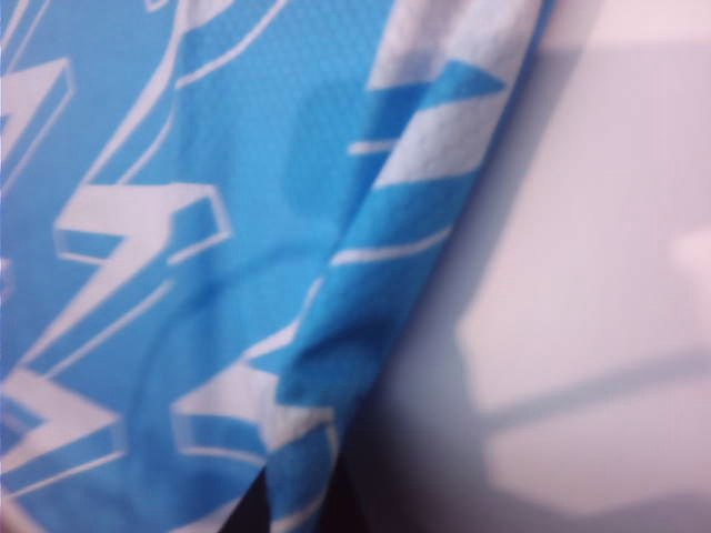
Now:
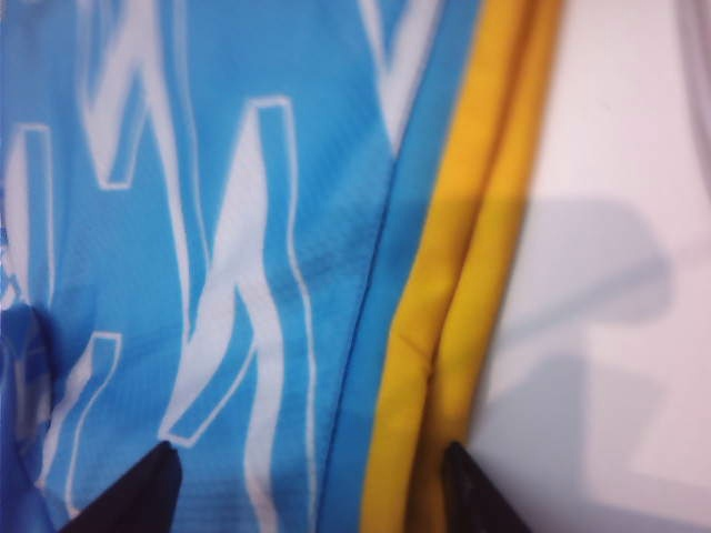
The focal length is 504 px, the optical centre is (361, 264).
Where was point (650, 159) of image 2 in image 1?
out of view
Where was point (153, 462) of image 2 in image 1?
on the gripper
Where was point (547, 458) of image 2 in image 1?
out of view
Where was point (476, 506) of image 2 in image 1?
on the gripper
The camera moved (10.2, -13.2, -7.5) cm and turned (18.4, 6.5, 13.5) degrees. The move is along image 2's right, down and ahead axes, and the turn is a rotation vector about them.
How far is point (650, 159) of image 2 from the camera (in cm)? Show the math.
Match in image 1: out of view, so can't triangulate
Depth by eye ≈ 9.8 cm
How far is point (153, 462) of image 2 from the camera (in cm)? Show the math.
Match in image 1: it moves with the camera, so can't triangulate
Depth by eye ≈ 8.8 cm
